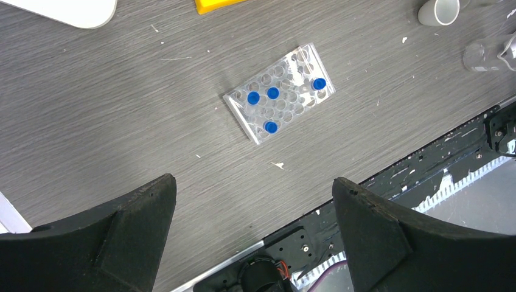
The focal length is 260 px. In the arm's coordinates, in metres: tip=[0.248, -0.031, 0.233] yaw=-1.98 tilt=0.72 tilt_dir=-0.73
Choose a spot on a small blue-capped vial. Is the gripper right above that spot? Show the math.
Small blue-capped vial: pixel (253, 97)
Spot straight below the gripper: (212, 131)
Error right in the image ≈ 0.037 m
Error up in the image ≈ 0.045 m
Image right, in the arm's axes = (cos(yaw), sin(yaw)) = (cos(-1.98), sin(-1.98)) = (-0.398, -0.917)
Image up, in the arm's axes = (-sin(yaw), cos(yaw)) = (0.917, -0.398)
Move = error right × image right + error up × image up = 0.037 × (-0.398, -0.917) + 0.045 × (0.917, -0.398) = (0.027, -0.052) m
New position = tip + move = (0.248, -0.031) + (0.027, -0.052) = (0.275, -0.083) m
Length of the move = √(0.027² + (-0.052)²) = 0.059 m
Lined up (within 0.02 m)? 0.059 ≥ 0.02, so no
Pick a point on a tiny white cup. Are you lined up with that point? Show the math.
Tiny white cup: pixel (437, 14)
Spot straight below the gripper: (212, 131)
Error right in the image ≈ 0.335 m
Error up in the image ≈ 0.166 m
Image right, in the arm's axes = (cos(yaw), sin(yaw)) = (cos(-1.98), sin(-1.98)) = (-0.398, -0.917)
Image up, in the arm's axes = (-sin(yaw), cos(yaw)) = (0.917, -0.398)
Move = error right × image right + error up × image up = 0.335 × (-0.398, -0.917) + 0.166 × (0.917, -0.398) = (0.019, -0.373) m
New position = tip + move = (0.248, -0.031) + (0.019, -0.373) = (0.267, -0.404) m
Length of the move = √(0.019² + (-0.373)²) = 0.373 m
Lined up (within 0.02 m)? 0.373 ≥ 0.02, so no
